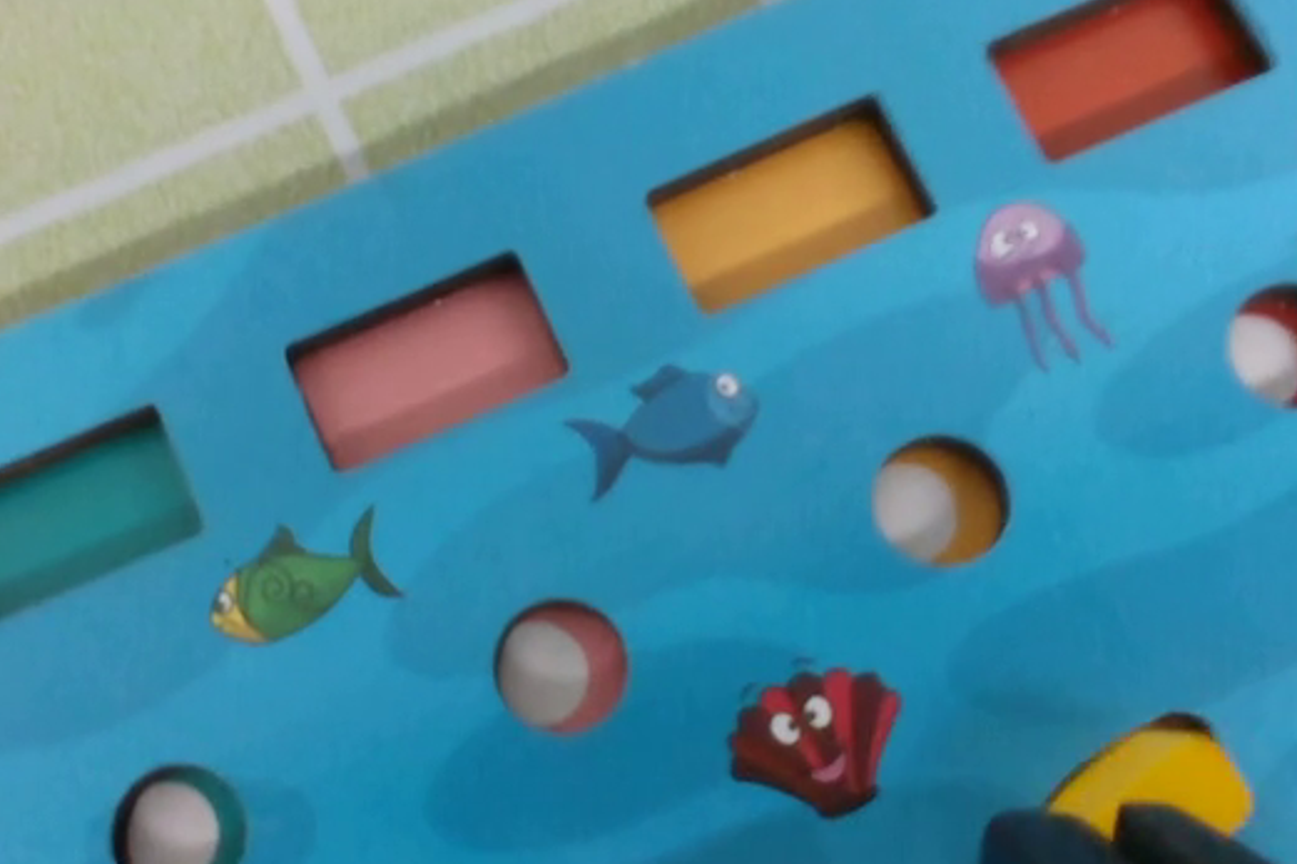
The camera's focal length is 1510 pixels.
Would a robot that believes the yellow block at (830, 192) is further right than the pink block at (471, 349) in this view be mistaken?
No.
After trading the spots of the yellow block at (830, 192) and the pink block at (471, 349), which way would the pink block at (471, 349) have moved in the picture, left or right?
Right.
